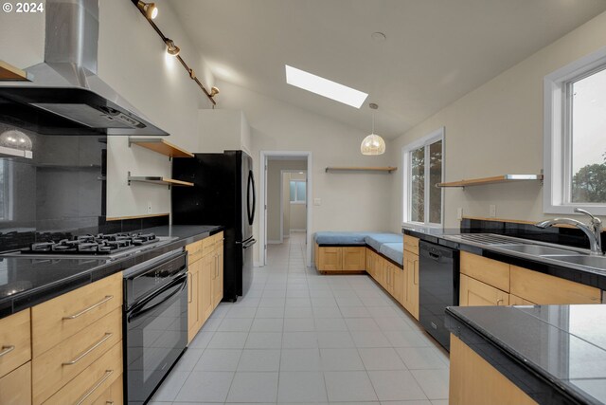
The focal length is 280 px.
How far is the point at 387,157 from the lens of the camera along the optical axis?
544 centimetres

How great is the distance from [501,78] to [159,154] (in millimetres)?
3514

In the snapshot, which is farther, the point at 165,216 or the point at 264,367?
the point at 165,216

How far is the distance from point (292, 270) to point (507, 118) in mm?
3762

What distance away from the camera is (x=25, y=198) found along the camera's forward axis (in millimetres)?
1552

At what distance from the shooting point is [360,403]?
1.70m

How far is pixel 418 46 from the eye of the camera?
8.59 feet

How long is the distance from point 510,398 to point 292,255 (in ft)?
19.7

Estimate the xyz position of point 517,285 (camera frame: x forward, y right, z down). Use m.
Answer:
(1.58, 1.21, 0.46)

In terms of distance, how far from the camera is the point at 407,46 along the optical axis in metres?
2.67

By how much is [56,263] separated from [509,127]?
3.29m

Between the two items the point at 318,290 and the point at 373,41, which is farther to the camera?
the point at 318,290

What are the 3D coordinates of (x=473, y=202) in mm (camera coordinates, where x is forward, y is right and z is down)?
(2938, 1788, 0)

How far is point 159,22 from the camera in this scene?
3.04 metres

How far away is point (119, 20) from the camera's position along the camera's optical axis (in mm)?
2340

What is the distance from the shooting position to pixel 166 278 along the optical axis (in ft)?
5.87

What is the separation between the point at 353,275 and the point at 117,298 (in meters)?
3.87

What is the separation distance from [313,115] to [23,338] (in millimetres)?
5007

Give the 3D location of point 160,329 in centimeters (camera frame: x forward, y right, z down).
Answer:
(174, -88, 78)

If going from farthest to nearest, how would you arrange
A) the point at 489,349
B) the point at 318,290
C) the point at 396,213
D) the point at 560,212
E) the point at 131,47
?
1. the point at 396,213
2. the point at 318,290
3. the point at 131,47
4. the point at 560,212
5. the point at 489,349

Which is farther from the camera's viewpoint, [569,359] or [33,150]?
[33,150]

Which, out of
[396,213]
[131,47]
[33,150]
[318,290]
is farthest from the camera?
[396,213]

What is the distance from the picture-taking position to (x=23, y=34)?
159 cm
